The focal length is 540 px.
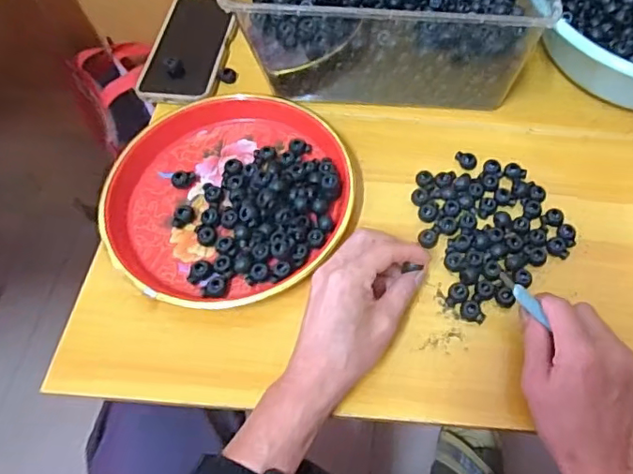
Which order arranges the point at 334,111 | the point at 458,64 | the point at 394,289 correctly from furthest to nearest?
the point at 334,111, the point at 458,64, the point at 394,289

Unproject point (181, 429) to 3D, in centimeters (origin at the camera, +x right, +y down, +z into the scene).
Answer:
(-10.6, 15.6, 49.6)

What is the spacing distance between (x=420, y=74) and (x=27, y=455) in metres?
0.796

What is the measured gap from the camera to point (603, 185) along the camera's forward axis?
0.492m

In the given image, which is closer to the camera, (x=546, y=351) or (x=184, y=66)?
(x=546, y=351)

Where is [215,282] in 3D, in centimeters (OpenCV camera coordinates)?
(-8.1, 3.5, 48.6)

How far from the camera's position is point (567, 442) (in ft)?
1.214

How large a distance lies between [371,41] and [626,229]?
301mm

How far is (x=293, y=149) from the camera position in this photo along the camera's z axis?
1.756 feet

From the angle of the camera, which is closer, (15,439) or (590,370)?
(590,370)

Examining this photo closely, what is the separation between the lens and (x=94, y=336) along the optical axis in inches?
18.93

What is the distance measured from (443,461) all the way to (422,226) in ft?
1.543

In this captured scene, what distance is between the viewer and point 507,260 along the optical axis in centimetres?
46.7

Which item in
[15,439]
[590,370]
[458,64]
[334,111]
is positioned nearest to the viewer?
[590,370]

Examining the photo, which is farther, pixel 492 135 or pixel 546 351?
pixel 492 135

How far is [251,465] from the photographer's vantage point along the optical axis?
1.240ft

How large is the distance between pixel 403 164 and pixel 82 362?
1.046 feet

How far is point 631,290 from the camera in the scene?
458mm

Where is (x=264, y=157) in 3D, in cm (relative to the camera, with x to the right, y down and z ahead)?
(-4.6, -8.0, 53.6)

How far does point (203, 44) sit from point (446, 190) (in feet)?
1.046

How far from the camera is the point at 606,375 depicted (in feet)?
1.189

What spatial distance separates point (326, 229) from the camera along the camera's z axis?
49.3 cm

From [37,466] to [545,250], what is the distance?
793mm
